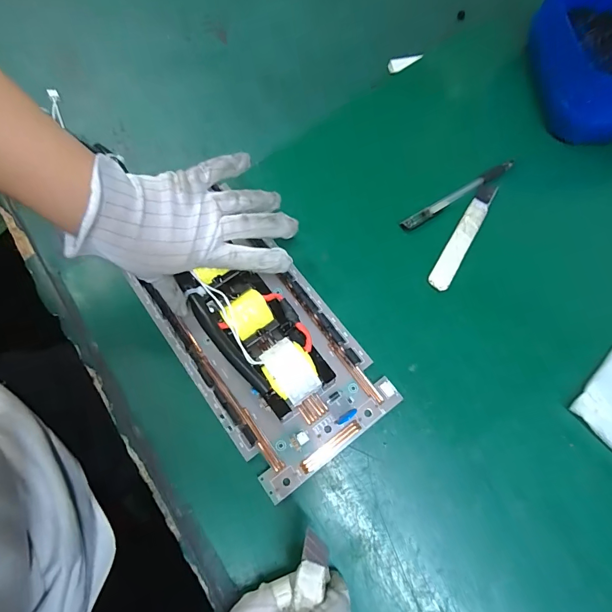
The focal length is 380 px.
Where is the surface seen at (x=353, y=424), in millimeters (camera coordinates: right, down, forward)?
(40, 102, 330)

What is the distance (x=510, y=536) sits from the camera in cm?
30.5

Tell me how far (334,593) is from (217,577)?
0.094 meters

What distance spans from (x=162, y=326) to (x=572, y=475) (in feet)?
1.245

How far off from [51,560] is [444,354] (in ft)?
1.290

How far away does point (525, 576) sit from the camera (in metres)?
0.297

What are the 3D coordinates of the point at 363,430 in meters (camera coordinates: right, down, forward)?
(0.049, 0.106, 0.329)

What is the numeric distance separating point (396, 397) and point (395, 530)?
0.105 metres

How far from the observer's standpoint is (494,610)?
0.967ft

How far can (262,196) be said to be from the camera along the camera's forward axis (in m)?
0.351

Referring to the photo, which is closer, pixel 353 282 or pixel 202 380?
pixel 202 380

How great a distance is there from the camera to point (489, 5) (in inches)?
21.23

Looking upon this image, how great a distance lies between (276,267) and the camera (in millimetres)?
326

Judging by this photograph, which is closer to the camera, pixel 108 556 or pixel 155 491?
pixel 155 491

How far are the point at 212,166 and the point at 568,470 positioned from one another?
397 millimetres

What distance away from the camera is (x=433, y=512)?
0.312 m

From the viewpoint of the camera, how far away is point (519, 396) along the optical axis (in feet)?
1.120

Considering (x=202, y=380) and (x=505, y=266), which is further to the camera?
(x=505, y=266)

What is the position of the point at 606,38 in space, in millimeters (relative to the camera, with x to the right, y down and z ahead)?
(361, -323, 462)

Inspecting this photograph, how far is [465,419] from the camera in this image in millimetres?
338

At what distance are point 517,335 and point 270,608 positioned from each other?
0.982ft
